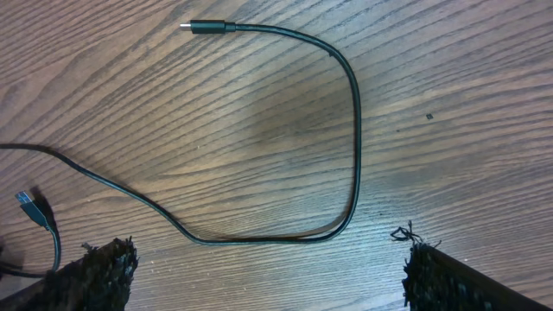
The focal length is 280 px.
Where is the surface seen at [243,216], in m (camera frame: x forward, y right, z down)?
(0.250, -0.027, 0.055)

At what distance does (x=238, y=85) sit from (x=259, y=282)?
18.3cm

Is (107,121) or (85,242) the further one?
(85,242)

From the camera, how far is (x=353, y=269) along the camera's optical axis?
0.24 meters

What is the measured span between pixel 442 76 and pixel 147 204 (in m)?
0.27

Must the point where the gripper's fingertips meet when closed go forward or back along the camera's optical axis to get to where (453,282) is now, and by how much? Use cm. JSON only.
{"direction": "back", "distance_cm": 2.1}

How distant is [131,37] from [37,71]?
0.10 metres

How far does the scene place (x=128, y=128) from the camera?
0.804ft

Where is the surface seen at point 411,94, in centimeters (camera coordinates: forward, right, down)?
(19.8, 9.8, -4.2)

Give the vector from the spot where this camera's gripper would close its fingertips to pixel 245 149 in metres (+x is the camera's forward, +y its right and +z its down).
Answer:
(0.137, -0.023, -0.038)

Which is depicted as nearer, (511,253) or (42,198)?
(511,253)

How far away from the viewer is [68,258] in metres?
0.30

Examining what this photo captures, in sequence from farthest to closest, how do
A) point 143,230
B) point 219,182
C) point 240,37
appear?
point 143,230 > point 219,182 > point 240,37

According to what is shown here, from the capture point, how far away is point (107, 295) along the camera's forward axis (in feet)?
0.27

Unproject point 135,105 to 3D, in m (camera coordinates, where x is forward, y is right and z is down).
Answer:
(0.238, -0.118, -0.041)

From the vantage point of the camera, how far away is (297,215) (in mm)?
240

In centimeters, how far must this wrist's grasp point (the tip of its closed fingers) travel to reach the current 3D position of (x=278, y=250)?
16.7

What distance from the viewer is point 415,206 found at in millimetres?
220

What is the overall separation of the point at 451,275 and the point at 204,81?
0.658ft

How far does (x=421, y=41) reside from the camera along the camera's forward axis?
0.615 ft

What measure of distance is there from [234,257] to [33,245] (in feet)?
0.77

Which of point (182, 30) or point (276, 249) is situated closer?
point (182, 30)

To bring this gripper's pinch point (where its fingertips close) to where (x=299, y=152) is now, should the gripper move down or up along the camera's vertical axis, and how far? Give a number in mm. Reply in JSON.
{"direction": "up", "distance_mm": 36}

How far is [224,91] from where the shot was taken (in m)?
0.22

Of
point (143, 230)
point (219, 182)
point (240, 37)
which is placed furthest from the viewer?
point (143, 230)

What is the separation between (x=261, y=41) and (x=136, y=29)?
0.333 ft

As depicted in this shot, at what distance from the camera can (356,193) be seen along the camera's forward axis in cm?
22.0
